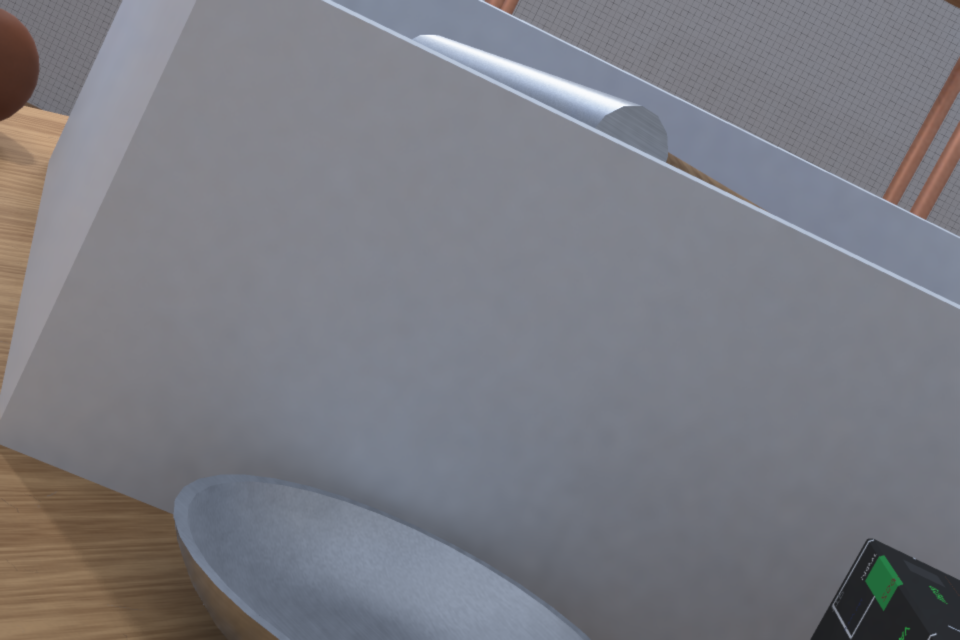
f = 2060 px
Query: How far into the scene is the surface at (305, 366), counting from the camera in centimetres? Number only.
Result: 46.4
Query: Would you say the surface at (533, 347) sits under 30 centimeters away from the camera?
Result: No.
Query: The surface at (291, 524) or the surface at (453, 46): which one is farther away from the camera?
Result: surface at (453, 46)
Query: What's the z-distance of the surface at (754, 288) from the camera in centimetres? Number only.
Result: 47.6
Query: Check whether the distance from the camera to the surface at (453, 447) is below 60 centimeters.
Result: Yes.
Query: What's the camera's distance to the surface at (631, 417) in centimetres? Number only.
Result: 48.0
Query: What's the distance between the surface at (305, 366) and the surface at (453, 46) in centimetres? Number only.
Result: 17.4
